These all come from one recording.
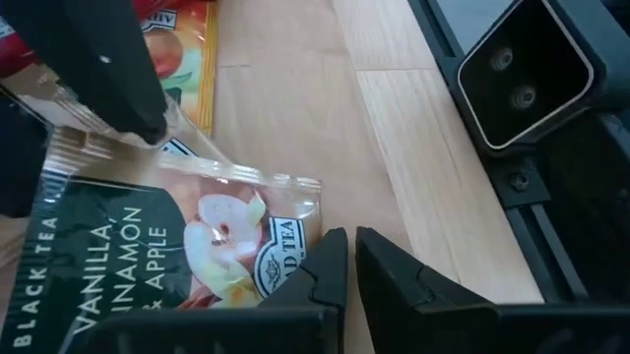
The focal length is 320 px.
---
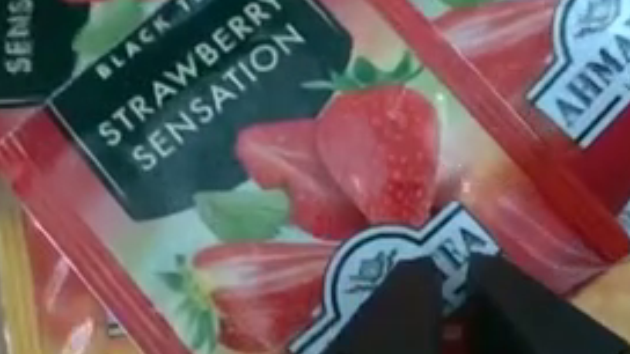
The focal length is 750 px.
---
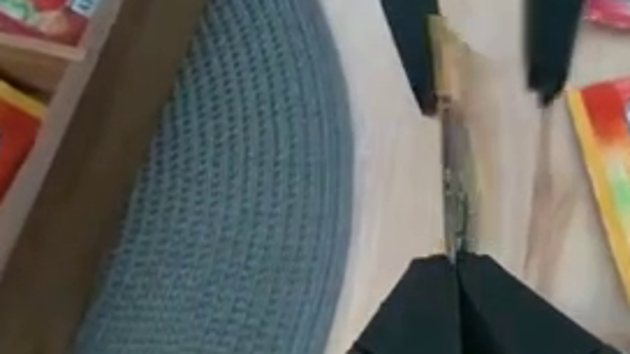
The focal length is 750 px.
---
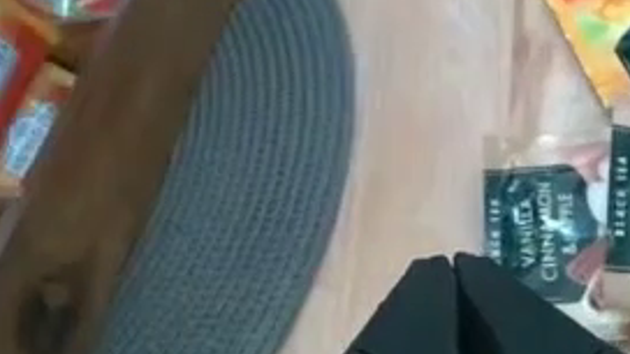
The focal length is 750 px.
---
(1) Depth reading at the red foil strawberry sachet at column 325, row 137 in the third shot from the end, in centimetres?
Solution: 10.9
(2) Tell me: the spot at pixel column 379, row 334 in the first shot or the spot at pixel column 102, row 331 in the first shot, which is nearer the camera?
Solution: spot at pixel column 102, row 331 in the first shot
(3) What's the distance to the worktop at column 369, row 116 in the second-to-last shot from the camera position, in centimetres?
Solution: 25.4
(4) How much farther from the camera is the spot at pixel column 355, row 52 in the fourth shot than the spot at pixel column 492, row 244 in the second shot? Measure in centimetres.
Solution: 18.0
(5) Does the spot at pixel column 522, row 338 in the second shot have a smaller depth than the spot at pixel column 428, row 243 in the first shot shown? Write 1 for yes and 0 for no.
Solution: 1
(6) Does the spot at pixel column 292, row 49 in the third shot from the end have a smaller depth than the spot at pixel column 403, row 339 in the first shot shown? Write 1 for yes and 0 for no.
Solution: 0
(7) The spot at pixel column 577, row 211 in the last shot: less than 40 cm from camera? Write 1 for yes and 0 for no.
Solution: 1
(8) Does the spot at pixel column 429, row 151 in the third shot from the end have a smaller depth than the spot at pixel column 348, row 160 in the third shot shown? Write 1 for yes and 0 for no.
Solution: 1
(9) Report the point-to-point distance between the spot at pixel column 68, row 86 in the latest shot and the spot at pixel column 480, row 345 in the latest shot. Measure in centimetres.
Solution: 23.5
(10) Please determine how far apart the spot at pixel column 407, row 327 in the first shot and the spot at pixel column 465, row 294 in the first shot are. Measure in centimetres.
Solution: 1.3
